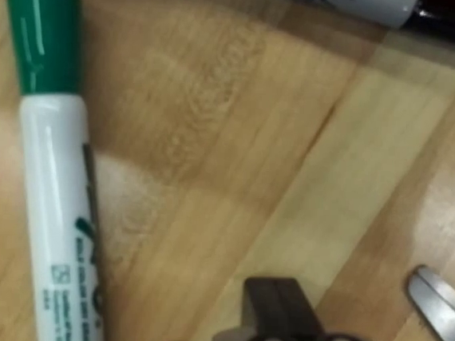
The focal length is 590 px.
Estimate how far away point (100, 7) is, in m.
0.15
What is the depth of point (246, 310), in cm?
15.9
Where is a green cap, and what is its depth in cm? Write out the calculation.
Pixel: (44, 8)
Edges: (12, 33), (81, 31)
Span in pixels = sqrt((81 - 12)^2 + (33 - 31)^2) = 69 px
Real span ≈ 1.6 cm
Depth = focal length * real span / span in pixels = 590 * 1.6 / 69 = 13.7 cm
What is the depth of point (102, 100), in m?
0.16
